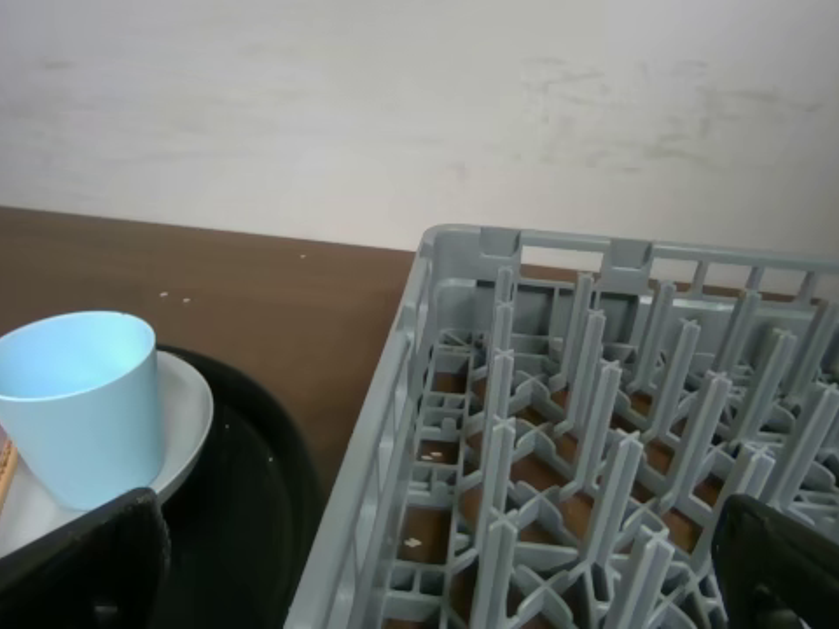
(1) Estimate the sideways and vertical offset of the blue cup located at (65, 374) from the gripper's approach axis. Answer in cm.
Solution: Shift 20.0 centimeters left and 8.6 centimeters down.
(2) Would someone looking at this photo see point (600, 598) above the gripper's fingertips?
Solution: No.
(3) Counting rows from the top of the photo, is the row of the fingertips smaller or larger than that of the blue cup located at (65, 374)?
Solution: The row number is larger for the fingertips.
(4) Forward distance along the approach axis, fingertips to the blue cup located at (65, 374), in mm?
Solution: Something like 191 millimeters.
